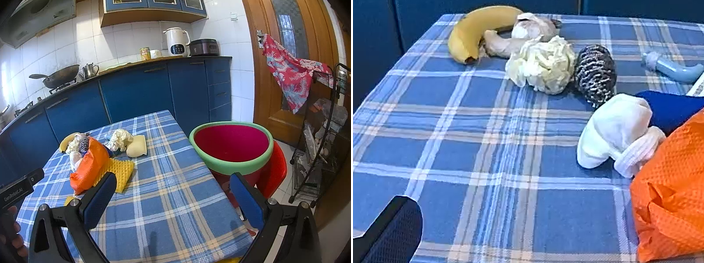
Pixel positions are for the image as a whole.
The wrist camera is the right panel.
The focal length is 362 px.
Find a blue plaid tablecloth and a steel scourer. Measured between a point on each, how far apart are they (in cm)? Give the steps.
Blue plaid tablecloth: pixel (480, 222), depth ≈ 22.5 cm
Steel scourer: pixel (595, 73), depth ≈ 33.7 cm
Offset across the image ≈ 13.4 cm
Depth offset = 33.7 - 22.5 = 11.2 cm
Total distance = √(offset across the image² + depth offset²) = √(13.4² + 11.2²) = 17.5 cm
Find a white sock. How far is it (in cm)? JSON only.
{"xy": [614, 134], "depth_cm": 24.7}
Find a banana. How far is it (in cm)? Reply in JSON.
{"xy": [480, 29], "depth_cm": 43.4}
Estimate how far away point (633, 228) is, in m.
0.23
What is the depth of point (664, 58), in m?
0.40
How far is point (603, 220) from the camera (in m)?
0.23
